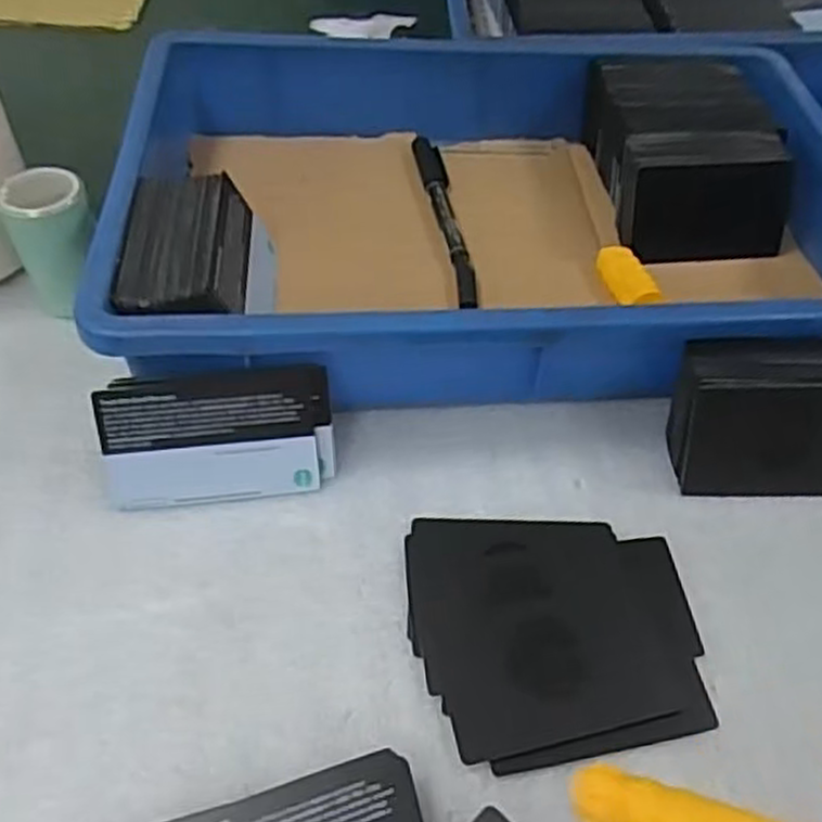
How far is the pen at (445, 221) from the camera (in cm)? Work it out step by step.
Opposite edges: (421, 135), (474, 308)
Physical size parallel to the image plane ≈ 9.9 cm
Apparent size = √((474 − 421)² + (308 − 135)²) = 181 px
Focal length ≈ 830 px
Depth = focal length × physical size / apparent size = 830 × 9.9 / 181 = 45.4 cm
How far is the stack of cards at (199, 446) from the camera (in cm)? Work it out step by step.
Opposite edges: (98, 443), (333, 422)
Physical size parallel to the image plane ≈ 9.8 cm
Apparent size = √((333 − 98)² + (443 − 422)²) = 236 px
Depth = focal length × physical size / apparent size = 830 × 9.8 / 236 = 34.5 cm
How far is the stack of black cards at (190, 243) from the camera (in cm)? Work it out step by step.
Opposite edges: (122, 243), (251, 243)
Physical size parallel to the image plane ≈ 5.9 cm
Apparent size = 251 − 122 = 129 px
Depth = focal length × physical size / apparent size = 830 × 5.9 / 129 = 38.0 cm
